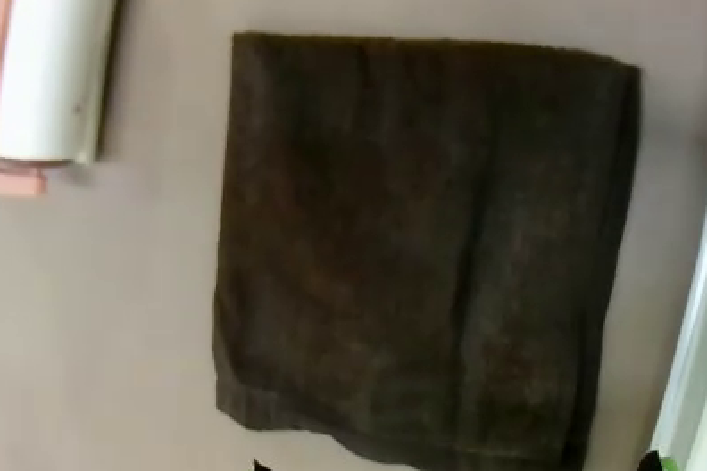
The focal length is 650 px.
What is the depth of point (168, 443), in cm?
31.2
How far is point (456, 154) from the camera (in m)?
0.227
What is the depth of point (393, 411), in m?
0.247
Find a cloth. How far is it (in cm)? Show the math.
Pixel: (427, 254)
Opposite edges: (408, 466), (439, 39)
Apparent size = sqrt((439 - 408)^2 + (466 - 39)^2) = 428 px
Real size ≈ 16.3 cm
Distance = focal length * real size / apparent size = 650 * 16.3 / 428 = 24.8 cm
